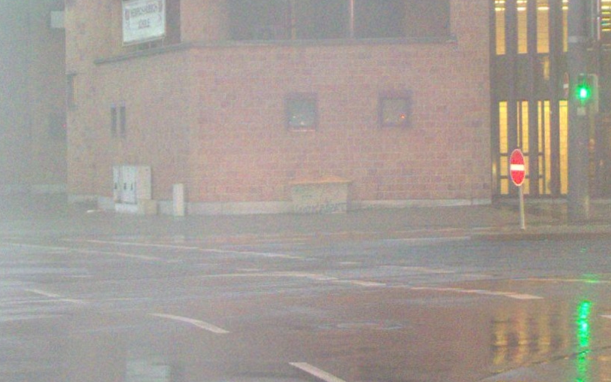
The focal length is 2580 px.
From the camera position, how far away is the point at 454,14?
6850 cm

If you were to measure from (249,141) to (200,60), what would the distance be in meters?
2.76

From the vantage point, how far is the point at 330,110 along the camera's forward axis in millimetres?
66907

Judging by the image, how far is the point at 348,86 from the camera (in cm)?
6665

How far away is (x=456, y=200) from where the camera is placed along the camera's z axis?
66.7m

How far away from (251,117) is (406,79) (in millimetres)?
4124

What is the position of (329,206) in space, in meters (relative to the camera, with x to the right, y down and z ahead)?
(0.61, 0.39, 65.40)

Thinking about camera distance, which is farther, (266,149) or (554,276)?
(266,149)

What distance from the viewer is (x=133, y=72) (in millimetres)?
76644

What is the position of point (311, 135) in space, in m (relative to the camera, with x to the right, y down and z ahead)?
(0.15, -1.41, 66.72)

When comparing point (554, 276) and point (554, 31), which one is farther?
point (554, 31)

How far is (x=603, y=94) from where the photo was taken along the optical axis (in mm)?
58618

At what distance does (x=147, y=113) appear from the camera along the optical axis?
75358 mm

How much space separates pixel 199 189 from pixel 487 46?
27.2 ft

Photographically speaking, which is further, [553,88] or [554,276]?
[553,88]

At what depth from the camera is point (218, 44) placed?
6675cm

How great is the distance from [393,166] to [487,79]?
3.29 metres

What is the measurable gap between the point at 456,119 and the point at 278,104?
460 cm

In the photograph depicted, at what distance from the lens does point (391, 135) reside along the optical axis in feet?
219

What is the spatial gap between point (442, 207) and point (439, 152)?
147 centimetres

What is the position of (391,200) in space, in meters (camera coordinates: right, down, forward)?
(2.23, 0.24, 66.69)
